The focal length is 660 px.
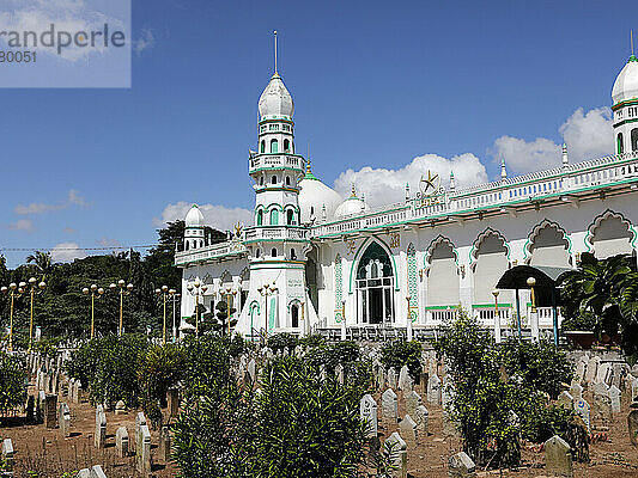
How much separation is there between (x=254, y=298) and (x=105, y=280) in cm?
2018

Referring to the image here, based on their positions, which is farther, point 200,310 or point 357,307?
point 200,310

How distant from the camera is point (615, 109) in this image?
25.9 meters

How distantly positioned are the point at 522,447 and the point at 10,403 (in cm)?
996

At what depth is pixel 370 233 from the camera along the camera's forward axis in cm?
3432

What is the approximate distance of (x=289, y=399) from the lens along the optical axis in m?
6.30

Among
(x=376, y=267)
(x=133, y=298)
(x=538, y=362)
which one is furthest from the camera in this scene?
(x=133, y=298)

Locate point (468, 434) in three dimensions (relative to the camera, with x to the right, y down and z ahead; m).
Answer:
(2.07, 2.70, 9.12)

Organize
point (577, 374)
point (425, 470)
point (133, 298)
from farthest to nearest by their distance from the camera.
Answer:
point (133, 298), point (577, 374), point (425, 470)

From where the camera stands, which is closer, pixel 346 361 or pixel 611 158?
pixel 346 361

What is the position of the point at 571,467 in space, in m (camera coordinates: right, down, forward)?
(3.21, 2.91, 8.40)

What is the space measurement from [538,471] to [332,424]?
402 cm

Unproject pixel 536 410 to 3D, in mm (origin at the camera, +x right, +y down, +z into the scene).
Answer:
(3242, 2557, 9834)

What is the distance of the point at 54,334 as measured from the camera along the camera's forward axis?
4796cm

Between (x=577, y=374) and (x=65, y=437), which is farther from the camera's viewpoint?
(x=577, y=374)

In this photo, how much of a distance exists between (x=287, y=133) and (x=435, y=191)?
9356 mm

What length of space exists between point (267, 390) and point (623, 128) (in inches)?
920

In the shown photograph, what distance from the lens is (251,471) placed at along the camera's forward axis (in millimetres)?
6023

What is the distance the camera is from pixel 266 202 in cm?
3659

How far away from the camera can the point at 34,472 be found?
8140mm

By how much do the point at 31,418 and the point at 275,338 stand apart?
46.1 ft

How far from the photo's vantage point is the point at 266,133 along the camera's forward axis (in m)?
36.9

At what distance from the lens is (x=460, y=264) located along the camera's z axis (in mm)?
29433
